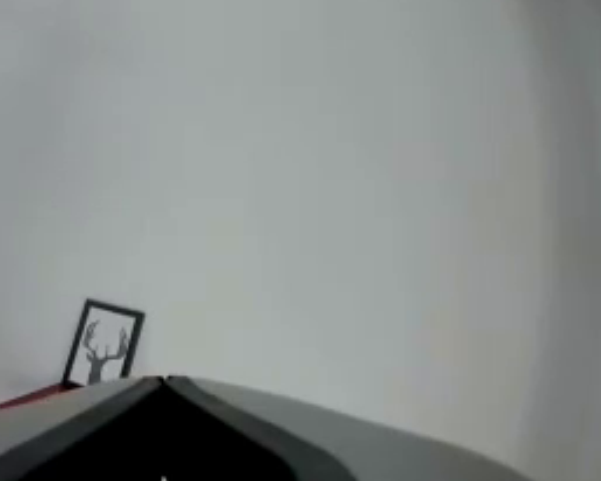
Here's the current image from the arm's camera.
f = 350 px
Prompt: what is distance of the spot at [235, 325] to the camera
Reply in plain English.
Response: The spot at [235, 325] sits about 68.4 centimeters away.

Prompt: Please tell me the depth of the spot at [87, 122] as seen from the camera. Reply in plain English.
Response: The spot at [87, 122] sits about 73.5 centimeters away.

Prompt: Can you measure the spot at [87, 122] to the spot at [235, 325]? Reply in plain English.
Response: ~61.2 centimeters

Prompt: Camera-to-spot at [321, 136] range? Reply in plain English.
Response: 71.7 centimeters, roughly.

